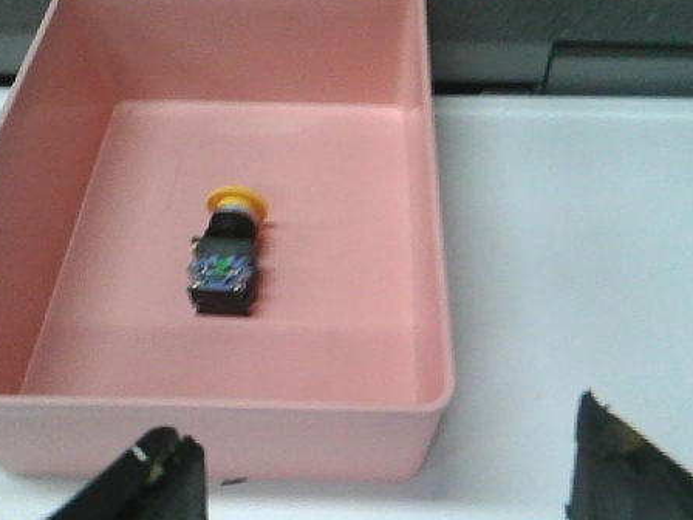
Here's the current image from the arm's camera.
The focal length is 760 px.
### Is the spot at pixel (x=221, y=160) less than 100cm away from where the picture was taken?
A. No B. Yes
B. Yes

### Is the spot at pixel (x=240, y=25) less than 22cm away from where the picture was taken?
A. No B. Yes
A. No

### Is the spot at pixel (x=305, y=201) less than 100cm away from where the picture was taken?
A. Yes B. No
A. Yes

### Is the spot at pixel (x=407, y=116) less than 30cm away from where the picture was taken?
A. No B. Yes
A. No

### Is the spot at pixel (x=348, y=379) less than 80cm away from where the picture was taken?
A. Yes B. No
A. Yes

